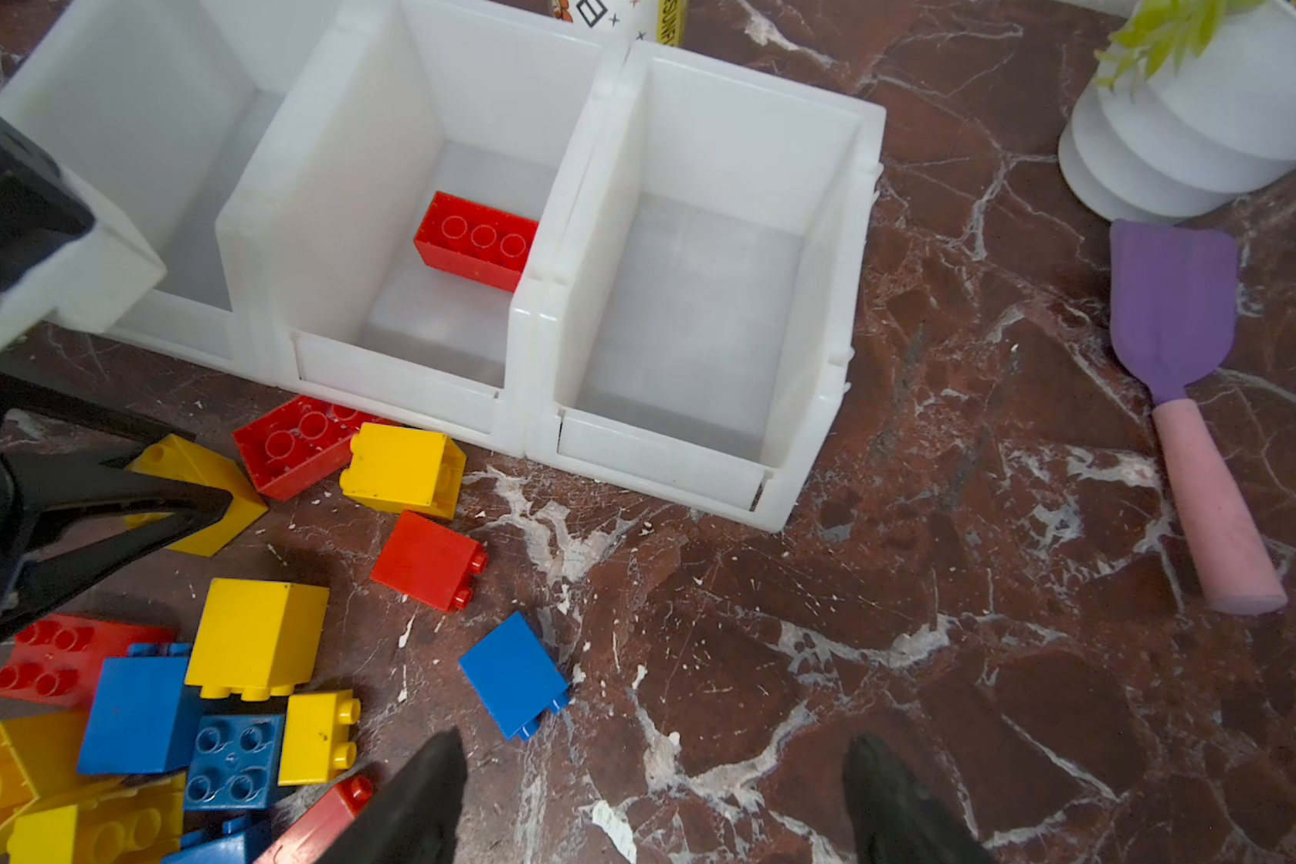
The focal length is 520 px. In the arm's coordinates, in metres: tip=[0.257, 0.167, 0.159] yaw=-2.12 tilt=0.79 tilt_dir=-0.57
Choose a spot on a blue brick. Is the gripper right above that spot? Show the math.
Blue brick: at (516, 673)
Where the gripper would land: (645, 689)
Offset right in the picture ≈ -0.057 m
Offset up in the picture ≈ 0.006 m
Picture right, in the arm's axes = (cos(yaw), sin(yaw)) = (cos(-2.12), sin(-2.12)) = (-0.522, -0.853)
Picture up, in the arm's axes = (-sin(yaw), cos(yaw)) = (0.853, -0.522)
Move = offset right × picture right + offset up × picture up = -0.057 × (-0.522, -0.853) + 0.006 × (0.853, -0.522) = (0.035, 0.045) m
Target = tip + move = (0.257, 0.167) + (0.035, 0.045) = (0.292, 0.212) m
Distance to move = √(0.035² + 0.045²) = 0.057 m
Lined up (within 0.02 m)? 0.057 ≥ 0.02, so no
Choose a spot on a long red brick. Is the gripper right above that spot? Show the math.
Long red brick: at (477, 242)
Where the gripper would land: (645, 689)
Offset right in the picture ≈ -0.091 m
Offset up in the picture ≈ 0.206 m
Picture right, in the arm's axes = (cos(yaw), sin(yaw)) = (cos(-2.12), sin(-2.12)) = (-0.522, -0.853)
Picture up, in the arm's axes = (-sin(yaw), cos(yaw)) = (0.853, -0.522)
Move = offset right × picture right + offset up × picture up = -0.091 × (-0.522, -0.853) + 0.206 × (0.853, -0.522) = (0.223, -0.030) m
Target = tip + move = (0.257, 0.167) + (0.223, -0.030) = (0.480, 0.137) m
Distance to move = √(0.223² + (-0.030)²) = 0.225 m
Lined up (within 0.02 m)? 0.225 ≥ 0.02, so no
